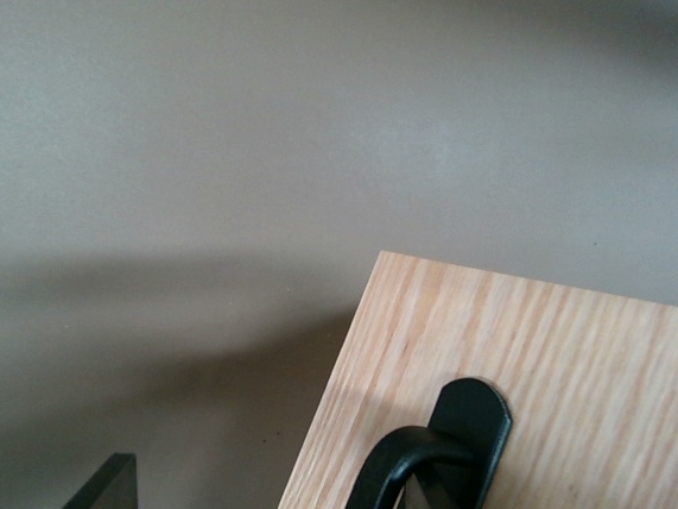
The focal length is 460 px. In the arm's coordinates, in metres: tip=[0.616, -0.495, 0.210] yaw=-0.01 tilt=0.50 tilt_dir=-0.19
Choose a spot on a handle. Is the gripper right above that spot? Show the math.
Handle: pixel (393, 488)
Going straight down, the gripper lands at: (153, 304)
Error right in the image ≈ 0.023 m
Error up in the image ≈ -0.001 m
Image right, in the arm's axes = (cos(yaw), sin(yaw)) = (cos(-0.01), sin(-0.01)) = (1.000, -0.010)
Image up, in the arm's axes = (-sin(yaw), cos(yaw)) = (0.010, 1.000)
Move = error right × image right + error up × image up = 0.023 × (1.000, -0.010) + (-0.001) × (0.010, 1.000) = (0.023, -0.001) m
Goal = tip + move = (0.616, -0.495) + (0.023, -0.001) = (0.639, -0.496) m
Distance to move = √(0.023² + (-0.001)²) = 0.023 m
Lined up (within 0.02 m)? 0.023 ≥ 0.02, so no
